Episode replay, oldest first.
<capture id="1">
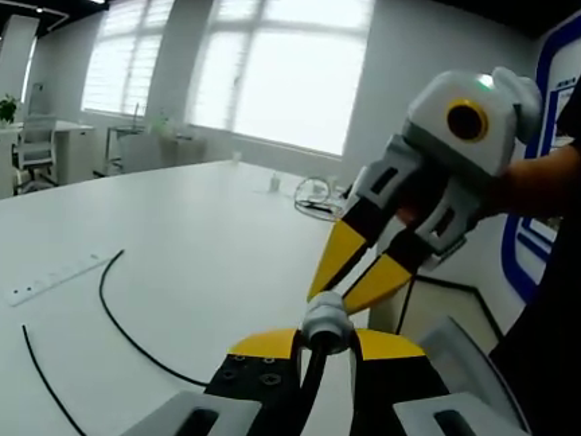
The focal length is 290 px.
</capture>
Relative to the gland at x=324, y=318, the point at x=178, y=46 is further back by 2.55 m.
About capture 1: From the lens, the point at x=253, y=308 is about 0.54 m away.
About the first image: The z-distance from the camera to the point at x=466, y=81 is 0.13 m.
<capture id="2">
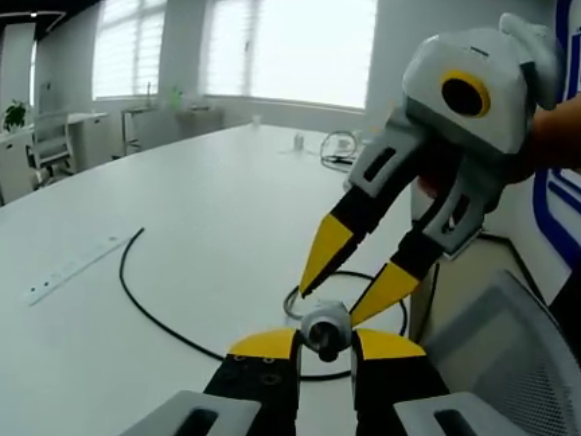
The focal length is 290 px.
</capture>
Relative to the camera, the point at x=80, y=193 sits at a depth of 0.74 m.
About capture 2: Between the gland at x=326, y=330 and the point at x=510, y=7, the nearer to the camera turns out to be the gland at x=326, y=330.
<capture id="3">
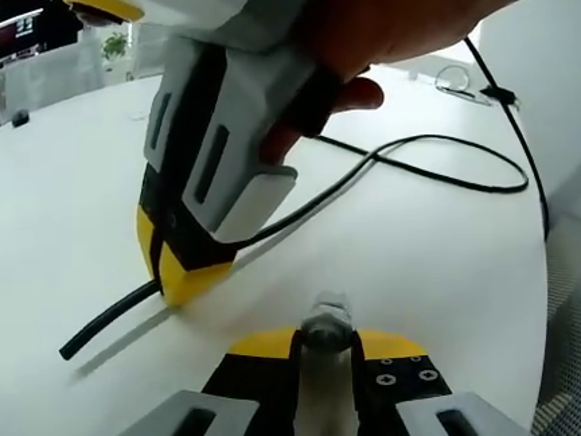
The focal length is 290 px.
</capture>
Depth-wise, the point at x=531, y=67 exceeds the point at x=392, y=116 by 0.84 m.
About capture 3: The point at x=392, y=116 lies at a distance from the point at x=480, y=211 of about 0.32 m.
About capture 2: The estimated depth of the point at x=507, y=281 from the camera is 0.25 m.
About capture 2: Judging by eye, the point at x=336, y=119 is 2.28 m from the camera.
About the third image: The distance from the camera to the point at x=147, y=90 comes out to 0.66 m.
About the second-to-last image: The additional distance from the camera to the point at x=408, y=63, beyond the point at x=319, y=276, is 1.70 m.
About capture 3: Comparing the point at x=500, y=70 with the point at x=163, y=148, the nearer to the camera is the point at x=163, y=148.
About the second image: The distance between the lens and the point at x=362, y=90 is 2.15 m.
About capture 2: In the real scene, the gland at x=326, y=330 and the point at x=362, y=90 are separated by 2.38 m, point to point.
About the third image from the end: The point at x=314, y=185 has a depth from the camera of 1.80 m.
